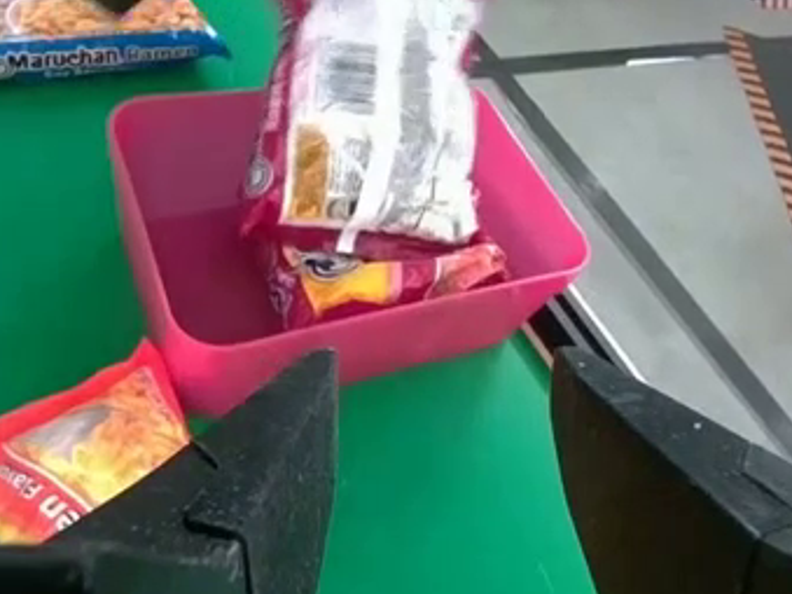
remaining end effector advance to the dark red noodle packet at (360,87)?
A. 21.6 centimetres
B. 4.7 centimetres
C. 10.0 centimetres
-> A
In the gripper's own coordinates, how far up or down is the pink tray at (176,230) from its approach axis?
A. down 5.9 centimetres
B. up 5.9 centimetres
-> A
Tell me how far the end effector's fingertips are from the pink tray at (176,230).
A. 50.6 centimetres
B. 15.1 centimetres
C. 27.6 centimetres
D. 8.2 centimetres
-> C
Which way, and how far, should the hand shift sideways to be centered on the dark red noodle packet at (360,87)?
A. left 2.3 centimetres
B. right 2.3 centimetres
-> A
